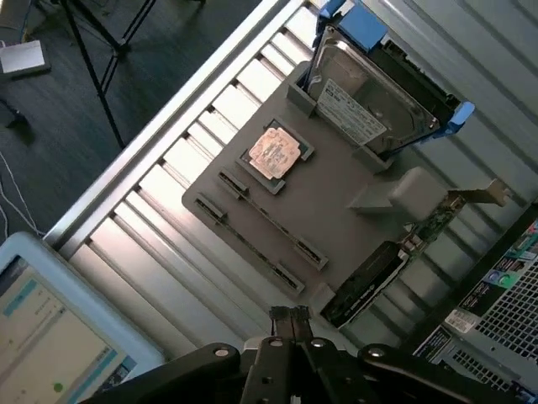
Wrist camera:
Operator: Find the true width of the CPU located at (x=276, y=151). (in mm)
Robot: 44
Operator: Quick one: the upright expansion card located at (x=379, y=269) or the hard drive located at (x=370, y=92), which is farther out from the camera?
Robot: upright expansion card
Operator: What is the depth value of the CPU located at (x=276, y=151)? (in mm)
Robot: 343
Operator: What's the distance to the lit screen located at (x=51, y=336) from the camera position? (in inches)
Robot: 13.0
